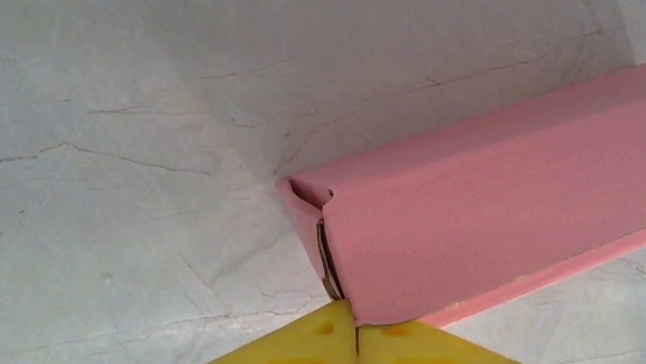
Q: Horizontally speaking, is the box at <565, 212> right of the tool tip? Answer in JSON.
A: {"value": true}
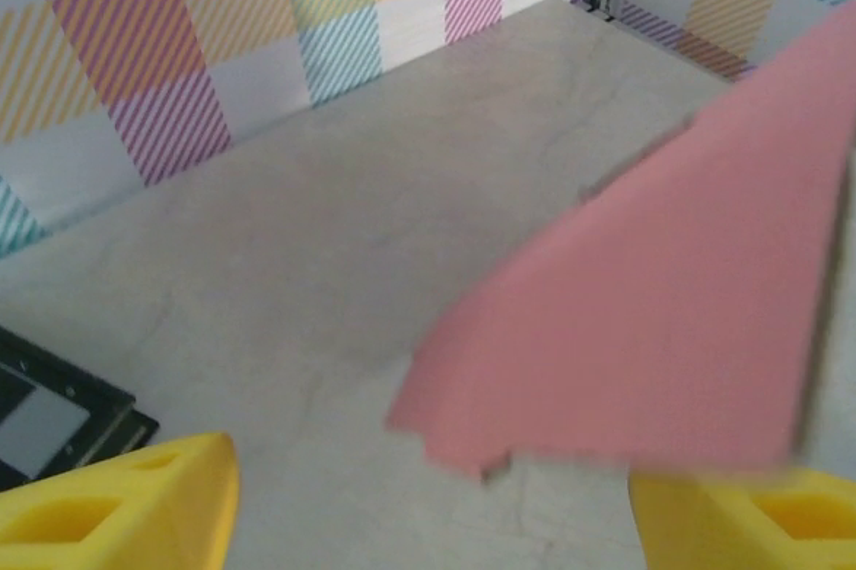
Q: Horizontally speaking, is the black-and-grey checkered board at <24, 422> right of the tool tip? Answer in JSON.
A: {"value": false}
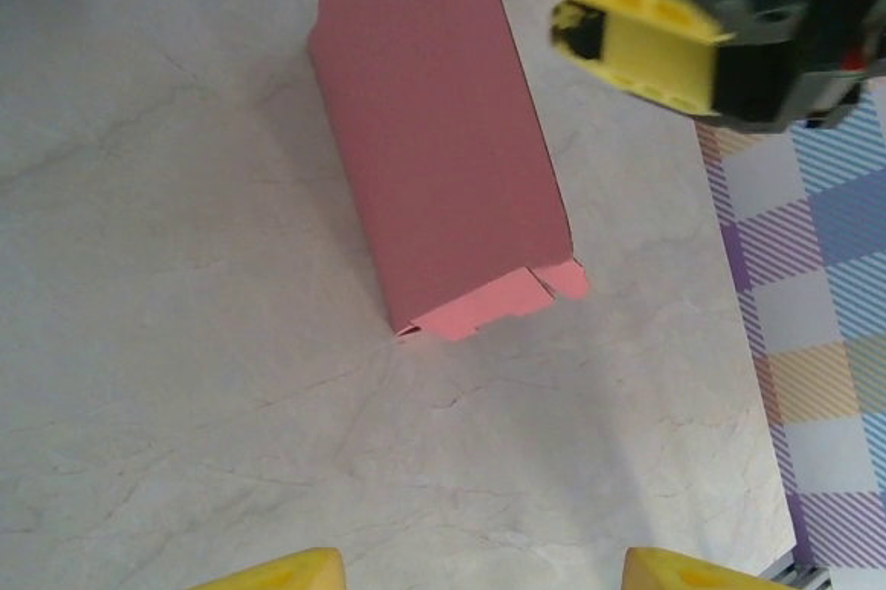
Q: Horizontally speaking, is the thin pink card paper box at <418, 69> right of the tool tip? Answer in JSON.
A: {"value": false}
